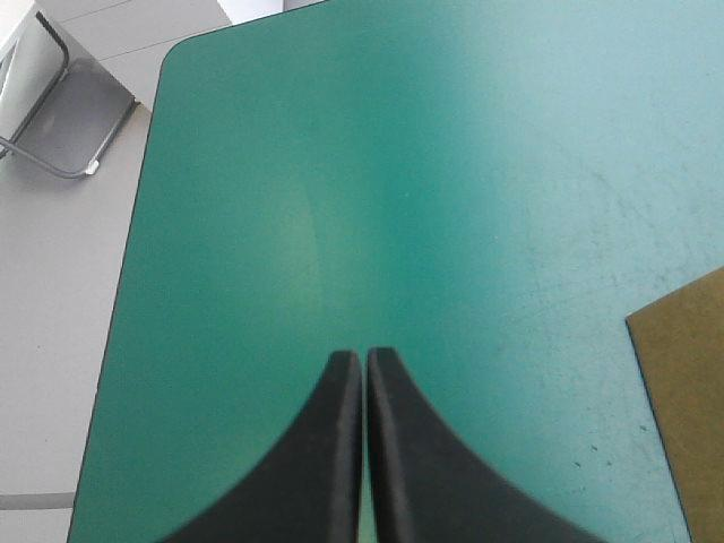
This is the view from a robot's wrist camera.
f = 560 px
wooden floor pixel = Wooden floor not visible
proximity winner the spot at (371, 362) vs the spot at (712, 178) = spot at (371, 362)
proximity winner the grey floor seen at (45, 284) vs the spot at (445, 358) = spot at (445, 358)
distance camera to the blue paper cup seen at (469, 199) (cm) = No blue paper cup in view
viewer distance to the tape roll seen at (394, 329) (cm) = No tape roll in this image
